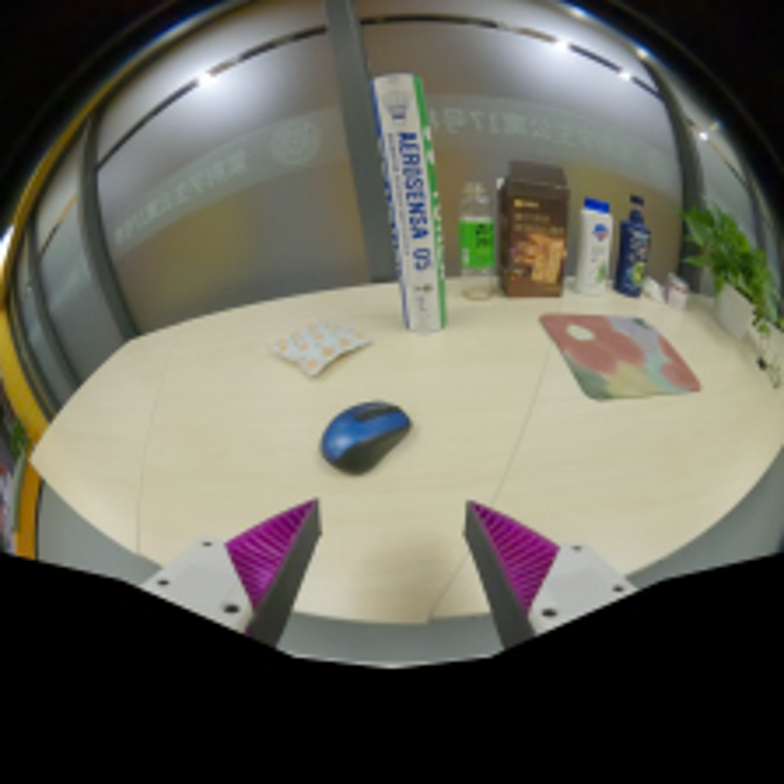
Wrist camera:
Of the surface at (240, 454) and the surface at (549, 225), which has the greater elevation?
surface at (549, 225)
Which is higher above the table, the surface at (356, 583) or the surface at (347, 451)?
surface at (347, 451)
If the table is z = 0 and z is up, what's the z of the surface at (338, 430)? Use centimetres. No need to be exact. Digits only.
4
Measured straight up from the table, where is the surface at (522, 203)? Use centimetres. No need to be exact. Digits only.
18
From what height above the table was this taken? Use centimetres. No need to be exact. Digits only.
24
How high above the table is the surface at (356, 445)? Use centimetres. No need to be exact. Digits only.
3
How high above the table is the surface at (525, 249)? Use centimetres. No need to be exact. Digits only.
10
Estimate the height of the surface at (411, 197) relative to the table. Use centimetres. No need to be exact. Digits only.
20
